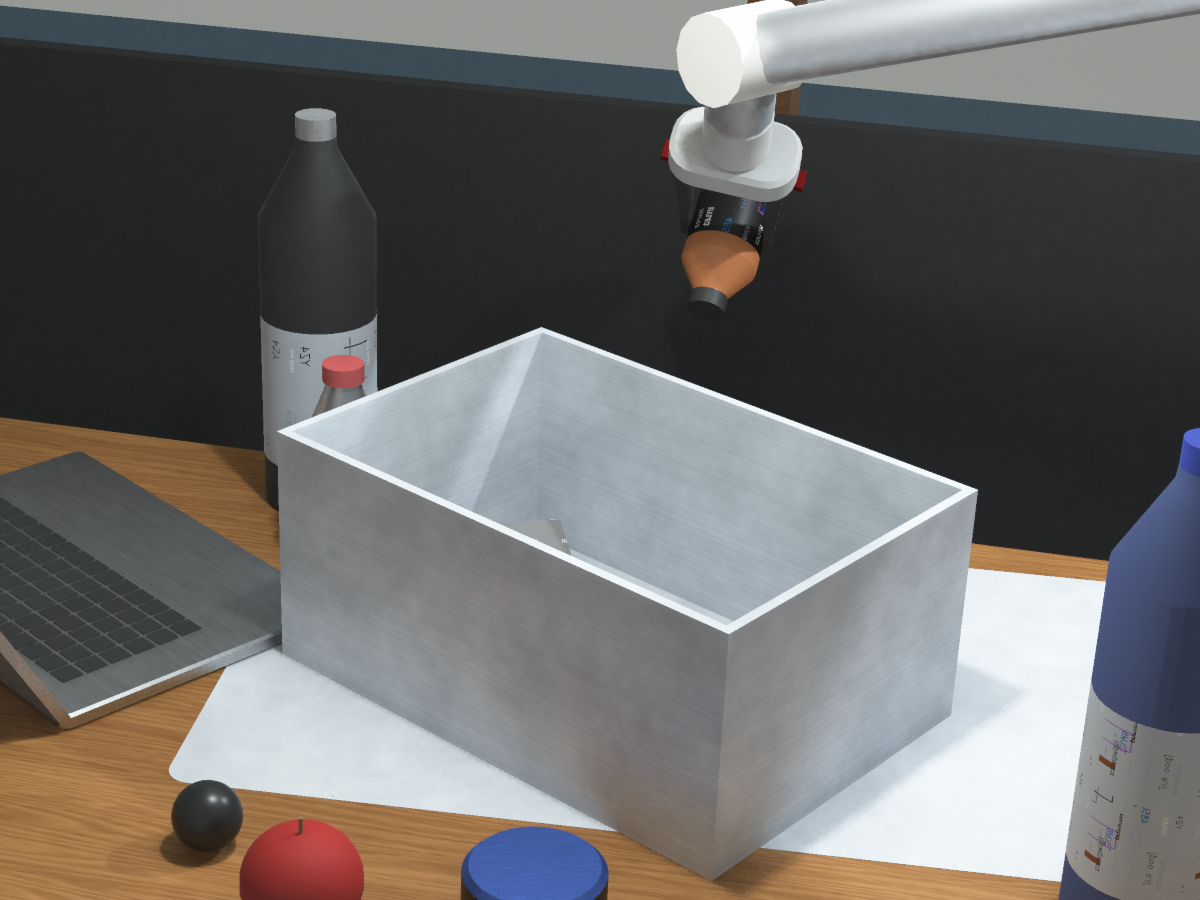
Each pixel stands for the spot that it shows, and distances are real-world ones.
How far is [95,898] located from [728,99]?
67.7 centimetres

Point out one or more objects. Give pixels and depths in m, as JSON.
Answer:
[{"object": "ball", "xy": [207, 815], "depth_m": 1.363}]

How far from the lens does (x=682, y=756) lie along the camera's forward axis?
136.2 cm

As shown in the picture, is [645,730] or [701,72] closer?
[645,730]

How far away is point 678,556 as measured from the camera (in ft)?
5.50

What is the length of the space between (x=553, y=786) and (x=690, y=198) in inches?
21.32

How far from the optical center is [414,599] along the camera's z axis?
4.871ft

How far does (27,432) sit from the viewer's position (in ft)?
6.25

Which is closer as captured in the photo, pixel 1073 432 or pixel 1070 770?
pixel 1070 770

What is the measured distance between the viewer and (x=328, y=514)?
151.7cm

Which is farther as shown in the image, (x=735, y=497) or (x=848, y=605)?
(x=735, y=497)

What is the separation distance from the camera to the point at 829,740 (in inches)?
56.60

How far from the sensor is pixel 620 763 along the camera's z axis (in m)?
1.40

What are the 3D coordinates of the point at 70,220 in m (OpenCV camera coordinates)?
(-0.481, -0.209, 2.098)

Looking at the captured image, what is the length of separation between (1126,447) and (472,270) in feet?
1.93

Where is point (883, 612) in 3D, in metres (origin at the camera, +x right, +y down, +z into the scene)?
(0.177, 0.101, 1.440)

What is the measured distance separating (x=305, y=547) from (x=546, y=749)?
22.8cm

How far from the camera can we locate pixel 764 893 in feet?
4.50
